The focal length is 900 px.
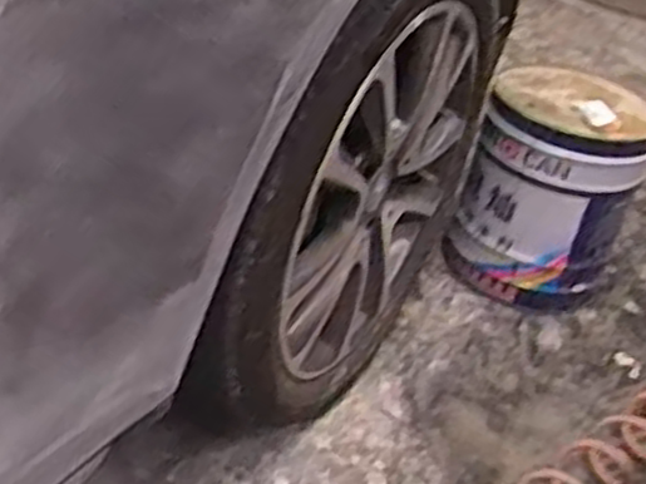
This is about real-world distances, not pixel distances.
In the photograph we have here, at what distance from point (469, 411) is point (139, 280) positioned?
0.74 m

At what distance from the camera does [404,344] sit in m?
1.34

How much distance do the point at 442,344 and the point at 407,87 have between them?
0.47 m

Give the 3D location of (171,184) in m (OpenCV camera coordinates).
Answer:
(-0.105, -0.040, 0.624)

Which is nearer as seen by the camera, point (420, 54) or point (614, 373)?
point (420, 54)

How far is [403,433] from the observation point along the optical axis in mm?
1214

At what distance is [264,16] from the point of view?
0.63m

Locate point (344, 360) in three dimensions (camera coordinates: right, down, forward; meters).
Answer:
(0.028, 0.158, 1.204)

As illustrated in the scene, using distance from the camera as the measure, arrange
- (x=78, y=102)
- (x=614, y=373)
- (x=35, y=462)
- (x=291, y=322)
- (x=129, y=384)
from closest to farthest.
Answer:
(x=78, y=102) < (x=35, y=462) < (x=129, y=384) < (x=291, y=322) < (x=614, y=373)

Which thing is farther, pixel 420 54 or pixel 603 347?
pixel 603 347

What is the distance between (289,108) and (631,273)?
3.312 ft

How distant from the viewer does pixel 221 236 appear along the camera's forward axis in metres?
0.73

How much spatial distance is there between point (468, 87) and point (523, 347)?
1.460 ft

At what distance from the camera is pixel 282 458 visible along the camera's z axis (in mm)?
1148

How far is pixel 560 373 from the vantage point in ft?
4.40

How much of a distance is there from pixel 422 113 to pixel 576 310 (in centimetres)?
53.1

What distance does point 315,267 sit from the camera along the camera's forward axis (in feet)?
3.29

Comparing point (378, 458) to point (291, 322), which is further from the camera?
point (378, 458)

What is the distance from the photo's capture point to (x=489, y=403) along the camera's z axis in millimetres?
1289

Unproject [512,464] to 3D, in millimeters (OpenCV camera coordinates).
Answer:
(249, 293, 1200)

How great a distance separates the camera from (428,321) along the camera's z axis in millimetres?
1402

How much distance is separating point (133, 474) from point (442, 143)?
1.909 feet

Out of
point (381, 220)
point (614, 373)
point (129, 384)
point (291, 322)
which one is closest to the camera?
point (129, 384)
